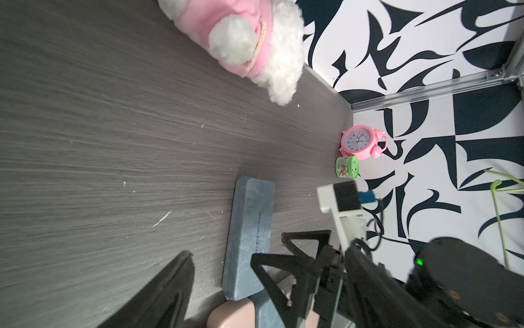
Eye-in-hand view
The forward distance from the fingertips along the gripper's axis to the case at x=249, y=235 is 0.14 m.
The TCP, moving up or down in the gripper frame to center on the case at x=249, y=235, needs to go 0.13 m down.
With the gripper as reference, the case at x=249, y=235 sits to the left.
